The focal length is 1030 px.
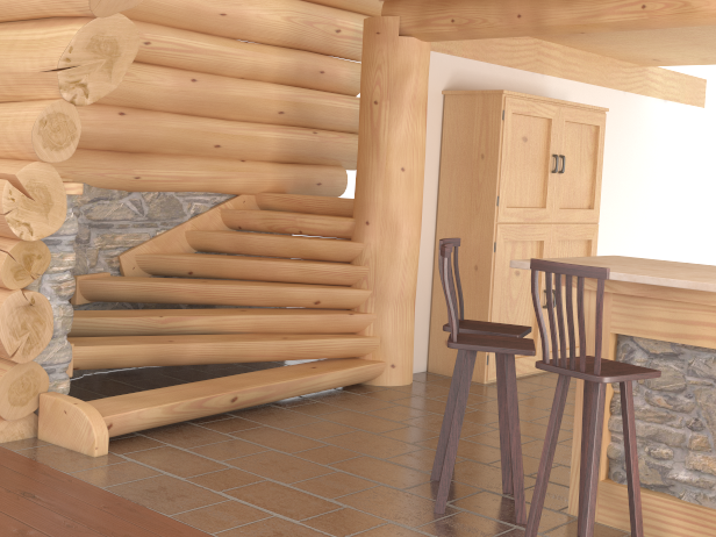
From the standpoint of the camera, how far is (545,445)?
15.7 ft

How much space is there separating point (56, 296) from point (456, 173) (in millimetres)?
3863

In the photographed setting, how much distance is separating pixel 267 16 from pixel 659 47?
3920mm

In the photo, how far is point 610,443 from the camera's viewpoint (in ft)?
17.4

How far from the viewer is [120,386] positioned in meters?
7.53

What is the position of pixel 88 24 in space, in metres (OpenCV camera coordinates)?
(-1.45, -1.31, 5.40)

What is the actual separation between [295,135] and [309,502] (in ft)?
15.1

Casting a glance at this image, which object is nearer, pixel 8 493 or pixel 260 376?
pixel 8 493

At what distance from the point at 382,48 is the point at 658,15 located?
2.17 m

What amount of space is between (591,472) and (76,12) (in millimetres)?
3464

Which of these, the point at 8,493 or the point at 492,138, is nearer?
the point at 8,493

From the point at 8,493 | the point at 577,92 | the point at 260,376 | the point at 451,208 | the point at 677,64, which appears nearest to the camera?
the point at 8,493

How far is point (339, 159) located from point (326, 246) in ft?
5.46

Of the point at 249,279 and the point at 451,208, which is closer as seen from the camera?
the point at 249,279

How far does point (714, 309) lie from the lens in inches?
192

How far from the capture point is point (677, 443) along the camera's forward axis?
5071mm

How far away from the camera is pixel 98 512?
4835mm

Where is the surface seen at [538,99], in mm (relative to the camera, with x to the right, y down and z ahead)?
(1523, -1434, 8802)

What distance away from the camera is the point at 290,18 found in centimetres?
883

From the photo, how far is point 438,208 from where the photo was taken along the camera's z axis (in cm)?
885

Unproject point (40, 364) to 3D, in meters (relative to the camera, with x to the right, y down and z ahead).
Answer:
(-1.88, 0.57, 6.00)

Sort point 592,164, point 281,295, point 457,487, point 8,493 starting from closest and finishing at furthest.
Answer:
point 8,493 < point 457,487 < point 281,295 < point 592,164

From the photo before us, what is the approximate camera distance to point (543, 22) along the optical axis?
727cm
